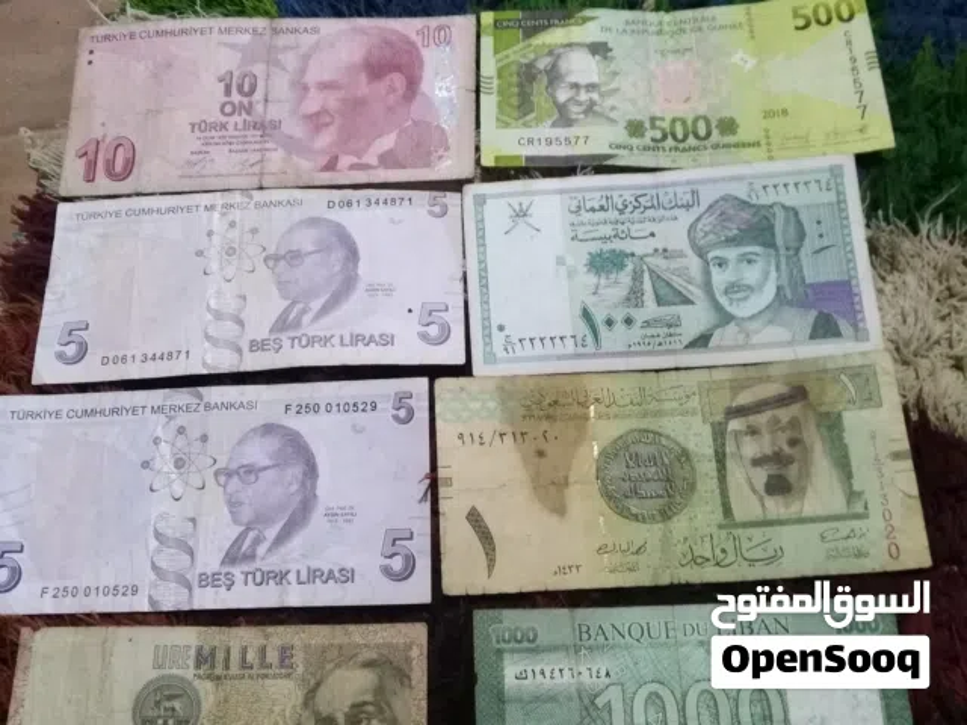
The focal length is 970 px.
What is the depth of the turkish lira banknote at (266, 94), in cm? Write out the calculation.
Edges: (70, 110), (475, 92)
Actual span ≈ 13.5 cm
Apparent span = sqrt((475 - 70)^2 + (110 - 92)^2) = 405 px
Distance from the camera = focal length * actual span / apparent span = 970 * 13.5 / 405 = 32.3 cm
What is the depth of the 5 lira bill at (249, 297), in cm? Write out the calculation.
Edges: (45, 291), (462, 272)
Actual span ≈ 12.9 cm
Apparent span = sqrt((462 - 45)^2 + (291 - 272)^2) = 417 px
Distance from the camera = focal length * actual span / apparent span = 970 * 12.9 / 417 = 30.0 cm
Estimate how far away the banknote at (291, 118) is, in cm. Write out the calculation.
Edges: (69, 110), (475, 107)
Actual span ≈ 13.5 cm
Apparent span = sqrt((475 - 69)^2 + (110 - 107)^2) = 406 px
Distance from the camera = focal length * actual span / apparent span = 970 * 13.5 / 406 = 32.3 cm
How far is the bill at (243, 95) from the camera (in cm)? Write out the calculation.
Edges: (69, 108), (476, 103)
Actual span ≈ 13.5 cm
Apparent span = sqrt((476 - 69)^2 + (108 - 103)^2) = 407 px
Distance from the camera = focal length * actual span / apparent span = 970 * 13.5 / 407 = 32.2 cm
